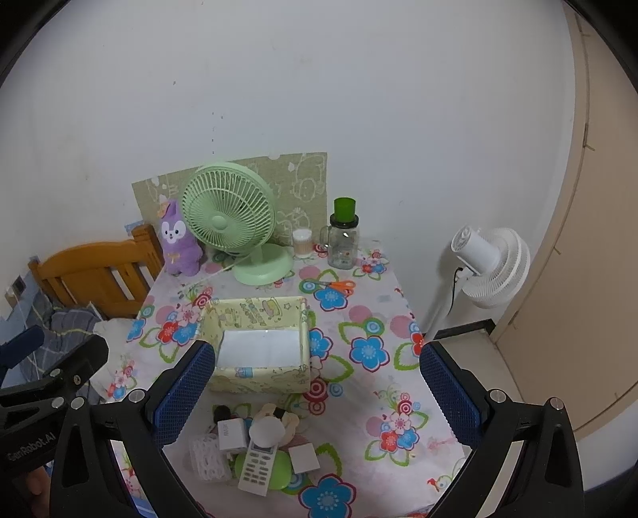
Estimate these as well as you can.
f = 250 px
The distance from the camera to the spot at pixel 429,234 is 79.4 centimeters.
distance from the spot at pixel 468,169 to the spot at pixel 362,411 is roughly 76.1 centimeters
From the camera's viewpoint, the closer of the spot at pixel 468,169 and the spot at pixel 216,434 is the spot at pixel 216,434.
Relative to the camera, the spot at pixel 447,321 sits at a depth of 120.8 centimeters.
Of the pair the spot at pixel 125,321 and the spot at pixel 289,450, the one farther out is the spot at pixel 125,321.
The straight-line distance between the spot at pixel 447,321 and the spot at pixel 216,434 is 125.1 centimeters.
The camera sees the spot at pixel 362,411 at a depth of 36.9 centimeters.
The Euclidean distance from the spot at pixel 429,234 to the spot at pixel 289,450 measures 77.4 centimeters.
